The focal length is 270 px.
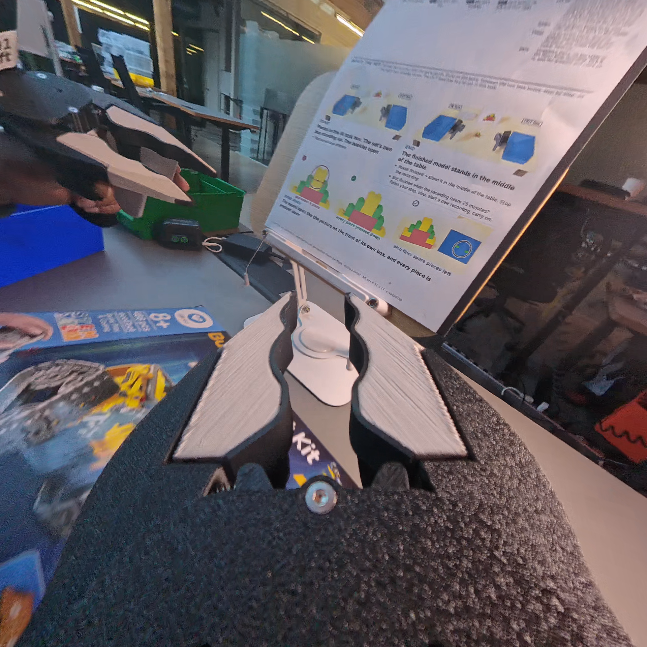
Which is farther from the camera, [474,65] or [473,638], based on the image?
[474,65]

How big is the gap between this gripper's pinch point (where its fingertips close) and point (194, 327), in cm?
24.1

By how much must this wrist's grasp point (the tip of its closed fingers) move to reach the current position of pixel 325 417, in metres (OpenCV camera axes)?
(0.002, 0.138, 0.205)

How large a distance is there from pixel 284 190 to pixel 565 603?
1.370 ft

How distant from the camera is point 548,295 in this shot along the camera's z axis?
5.831ft

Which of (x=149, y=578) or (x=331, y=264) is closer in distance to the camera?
(x=149, y=578)

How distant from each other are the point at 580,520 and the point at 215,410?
1.557 feet

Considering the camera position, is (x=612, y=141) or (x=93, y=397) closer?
(x=93, y=397)

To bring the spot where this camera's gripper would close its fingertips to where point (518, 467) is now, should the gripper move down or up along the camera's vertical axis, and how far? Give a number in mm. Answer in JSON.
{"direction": "down", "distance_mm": 47}

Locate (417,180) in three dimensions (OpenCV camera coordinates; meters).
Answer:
(0.099, -0.151, 0.285)

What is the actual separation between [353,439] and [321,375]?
335mm

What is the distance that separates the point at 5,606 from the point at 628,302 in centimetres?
198.8

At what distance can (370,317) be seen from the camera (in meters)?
0.11

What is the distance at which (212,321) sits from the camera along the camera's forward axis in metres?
0.36

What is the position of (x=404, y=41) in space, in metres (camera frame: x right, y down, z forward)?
(0.094, -0.326, 0.315)

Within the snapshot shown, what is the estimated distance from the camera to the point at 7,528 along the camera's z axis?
0.14 metres

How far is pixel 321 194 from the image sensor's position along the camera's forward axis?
345 millimetres

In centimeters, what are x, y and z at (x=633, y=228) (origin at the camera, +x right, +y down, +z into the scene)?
(125.2, -38.4, 109.6)

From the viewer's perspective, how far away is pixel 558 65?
240mm

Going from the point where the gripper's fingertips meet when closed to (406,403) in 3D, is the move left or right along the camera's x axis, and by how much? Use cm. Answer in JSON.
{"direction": "right", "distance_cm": 2.3}

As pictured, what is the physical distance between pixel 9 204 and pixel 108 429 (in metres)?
0.27

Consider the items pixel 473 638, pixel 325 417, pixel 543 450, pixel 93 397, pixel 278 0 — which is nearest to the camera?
pixel 473 638

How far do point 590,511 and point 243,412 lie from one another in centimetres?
49.4

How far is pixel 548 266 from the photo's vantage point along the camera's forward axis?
181.2cm

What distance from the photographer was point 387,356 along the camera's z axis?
0.304 feet

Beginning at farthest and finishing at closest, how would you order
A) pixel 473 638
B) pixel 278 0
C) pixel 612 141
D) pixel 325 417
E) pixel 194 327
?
pixel 278 0
pixel 612 141
pixel 325 417
pixel 194 327
pixel 473 638

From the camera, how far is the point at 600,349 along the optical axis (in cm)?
173.2
